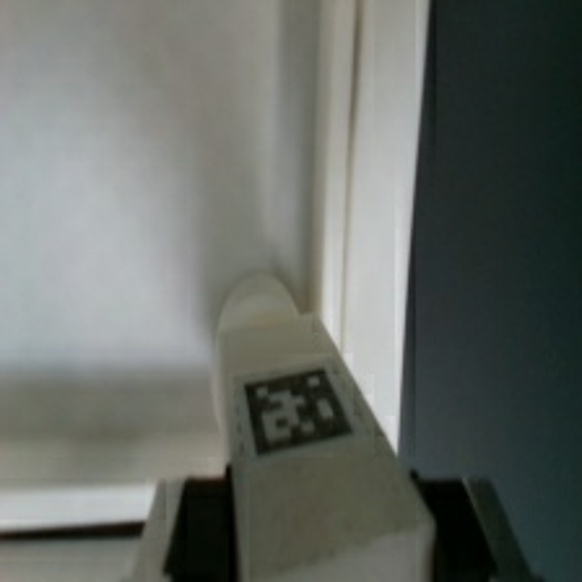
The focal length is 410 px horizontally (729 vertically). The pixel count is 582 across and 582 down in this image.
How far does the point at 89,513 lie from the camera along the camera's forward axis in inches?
5.49

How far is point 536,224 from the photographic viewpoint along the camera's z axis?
0.168 meters

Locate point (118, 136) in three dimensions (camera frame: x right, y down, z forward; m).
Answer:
(-0.061, -0.029, 0.141)

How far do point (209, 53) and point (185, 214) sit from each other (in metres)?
0.033

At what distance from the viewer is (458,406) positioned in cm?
17.2

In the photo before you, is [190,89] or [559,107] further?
[559,107]

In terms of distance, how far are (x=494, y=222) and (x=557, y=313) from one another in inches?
1.48

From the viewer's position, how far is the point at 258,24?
0.143 meters

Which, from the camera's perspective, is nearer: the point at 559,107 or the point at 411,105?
the point at 411,105

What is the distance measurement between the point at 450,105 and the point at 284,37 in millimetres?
66

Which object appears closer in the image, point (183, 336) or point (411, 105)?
point (411, 105)

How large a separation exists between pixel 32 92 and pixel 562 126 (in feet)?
0.645

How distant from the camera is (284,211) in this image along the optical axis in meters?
0.151

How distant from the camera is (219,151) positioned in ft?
0.478

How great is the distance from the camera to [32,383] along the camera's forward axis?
0.478ft

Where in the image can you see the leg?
(307,417)

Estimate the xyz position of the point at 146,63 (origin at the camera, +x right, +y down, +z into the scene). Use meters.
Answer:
(-0.050, -0.043, 0.140)

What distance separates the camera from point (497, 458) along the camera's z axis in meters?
0.177
